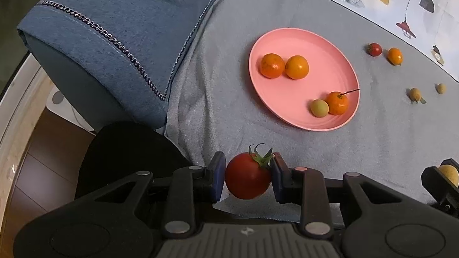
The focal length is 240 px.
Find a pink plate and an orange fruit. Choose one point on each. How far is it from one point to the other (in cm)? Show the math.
Pink plate: at (288, 97), depth: about 37.1 cm
Orange fruit: at (297, 67), depth: about 36.8 cm
Difference in the image plane: about 5.0 cm
Depth difference = 37.1 - 36.8 = 0.3 cm
Distance = sqrt(difference in the image plane^2 + depth difference^2) = sqrt(5.0^2 + 0.3^2) = 5.0 cm
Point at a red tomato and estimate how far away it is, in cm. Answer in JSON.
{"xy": [247, 174], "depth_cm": 13.6}
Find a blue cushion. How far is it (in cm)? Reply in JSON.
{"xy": [156, 28], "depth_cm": 23.9}
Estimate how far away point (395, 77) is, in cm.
46.7
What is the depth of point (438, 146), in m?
0.401
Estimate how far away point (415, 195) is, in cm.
33.8
